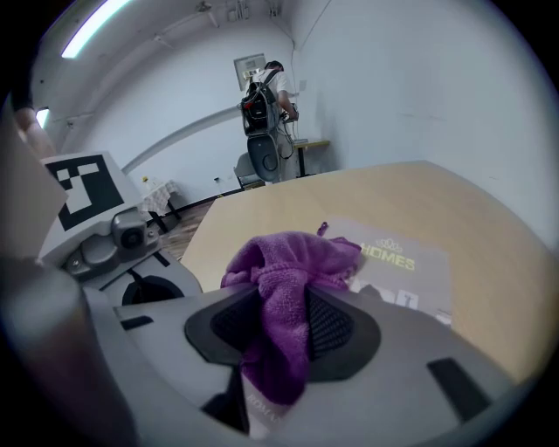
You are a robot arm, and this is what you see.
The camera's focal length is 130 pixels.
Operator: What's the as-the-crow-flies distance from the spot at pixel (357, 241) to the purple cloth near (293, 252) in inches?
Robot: 3.8 inches
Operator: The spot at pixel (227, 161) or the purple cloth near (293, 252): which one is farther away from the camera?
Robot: the spot at pixel (227, 161)
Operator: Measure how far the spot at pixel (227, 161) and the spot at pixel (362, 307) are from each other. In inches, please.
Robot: 97.9 inches
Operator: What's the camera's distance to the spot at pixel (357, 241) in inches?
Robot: 5.8 inches
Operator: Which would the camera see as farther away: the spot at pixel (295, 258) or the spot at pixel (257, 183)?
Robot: the spot at pixel (257, 183)
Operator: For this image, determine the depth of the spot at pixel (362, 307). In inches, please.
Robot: 2.1 inches
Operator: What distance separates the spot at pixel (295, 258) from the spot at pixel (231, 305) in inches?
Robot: 2.1 inches
